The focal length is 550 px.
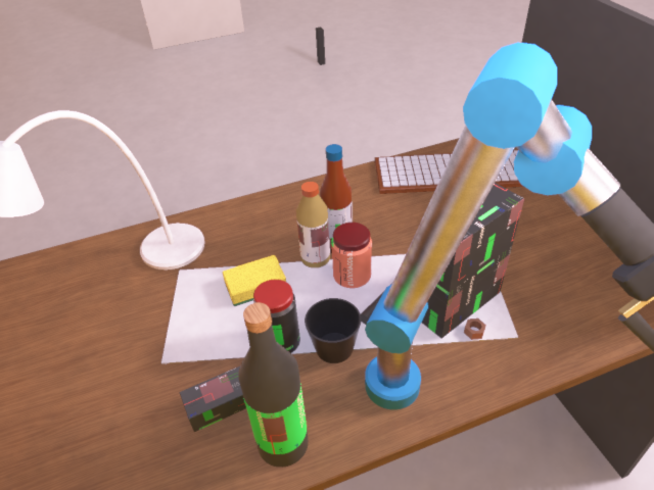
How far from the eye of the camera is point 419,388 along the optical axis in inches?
33.67

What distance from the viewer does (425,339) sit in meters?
0.942

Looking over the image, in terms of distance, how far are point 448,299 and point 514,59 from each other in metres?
0.474

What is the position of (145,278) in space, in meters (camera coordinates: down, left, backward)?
(0.065, 0.357, -1.081)

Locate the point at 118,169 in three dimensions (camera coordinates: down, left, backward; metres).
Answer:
(-0.342, 0.952, -2.504)

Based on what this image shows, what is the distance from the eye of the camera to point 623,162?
1108mm

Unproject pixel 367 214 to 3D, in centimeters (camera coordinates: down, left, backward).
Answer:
(-6.5, -8.7, -119.2)

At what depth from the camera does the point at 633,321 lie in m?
0.567

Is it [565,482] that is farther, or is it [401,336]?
[565,482]

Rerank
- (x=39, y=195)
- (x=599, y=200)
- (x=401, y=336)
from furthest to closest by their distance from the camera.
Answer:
(x=39, y=195)
(x=401, y=336)
(x=599, y=200)

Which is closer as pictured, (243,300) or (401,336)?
(401,336)

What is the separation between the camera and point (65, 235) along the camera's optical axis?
86.15 inches

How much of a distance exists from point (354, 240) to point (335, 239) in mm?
33

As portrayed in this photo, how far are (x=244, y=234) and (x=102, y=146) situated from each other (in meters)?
1.805

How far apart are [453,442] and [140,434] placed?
0.938 meters

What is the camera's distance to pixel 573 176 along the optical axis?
1.799 feet

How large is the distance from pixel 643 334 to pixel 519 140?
26.1cm

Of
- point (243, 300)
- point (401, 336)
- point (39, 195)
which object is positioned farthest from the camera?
point (243, 300)

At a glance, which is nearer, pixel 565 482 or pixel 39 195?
pixel 39 195

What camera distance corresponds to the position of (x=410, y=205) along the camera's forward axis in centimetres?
120.8

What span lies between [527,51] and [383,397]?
541 mm

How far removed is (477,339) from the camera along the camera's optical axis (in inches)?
36.91

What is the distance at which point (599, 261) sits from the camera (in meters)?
1.061
